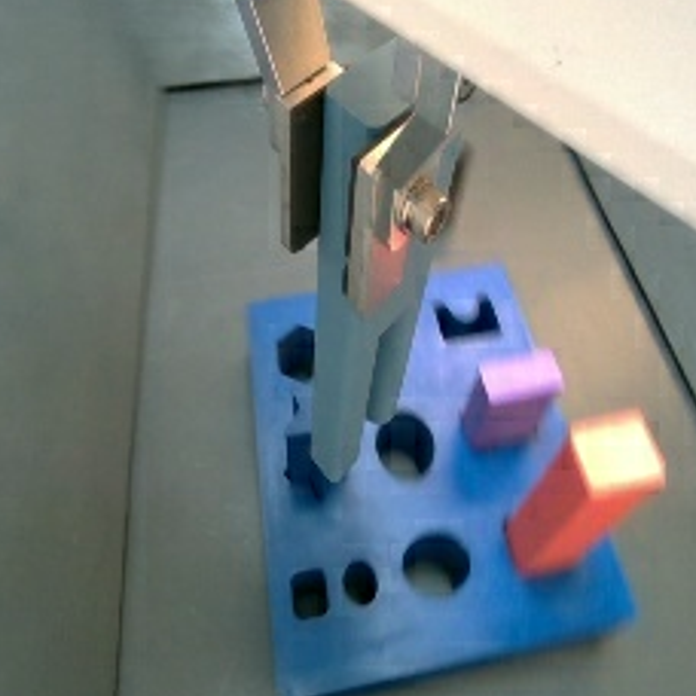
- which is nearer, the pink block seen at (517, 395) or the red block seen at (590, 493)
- That would be the red block.
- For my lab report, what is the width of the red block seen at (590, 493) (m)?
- It's about 0.045 metres across.
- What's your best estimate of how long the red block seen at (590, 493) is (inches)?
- Best guess, 4.2 inches.
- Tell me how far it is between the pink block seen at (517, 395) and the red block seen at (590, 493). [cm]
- It's about 8.4 centimetres.
